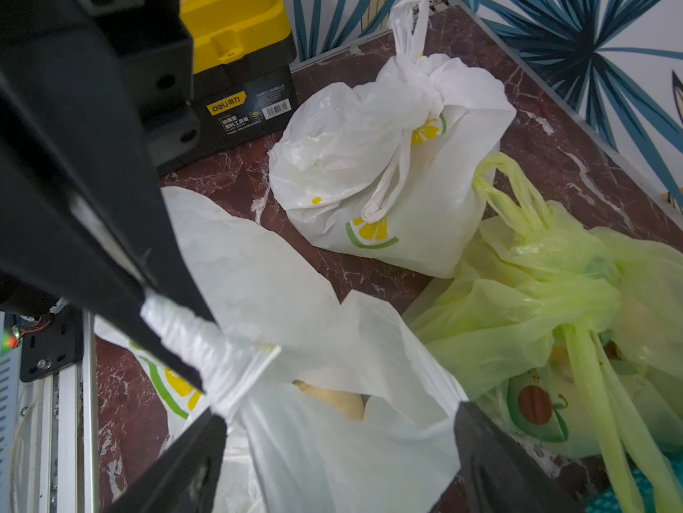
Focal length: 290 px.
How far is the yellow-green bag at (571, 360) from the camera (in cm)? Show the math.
True size ≈ 16.0 cm
Edges: (528, 438), (639, 240)
Size in pixels = sqrt((639 - 528)^2 + (438 - 240)^2) = 227 px
Depth = focal length * true size / size in pixels = 290 * 16.0 / 227 = 20.4 cm
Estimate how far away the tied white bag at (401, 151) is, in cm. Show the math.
True size ≈ 22.0 cm
Edges: (330, 85), (478, 223)
Size in pixels = sqrt((478 - 330)^2 + (223 - 85)^2) = 202 px
Depth = focal length * true size / size in pixels = 290 * 22.0 / 202 = 31.6 cm
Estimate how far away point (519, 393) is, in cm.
24.5
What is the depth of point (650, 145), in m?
0.36
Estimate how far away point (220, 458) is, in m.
0.09
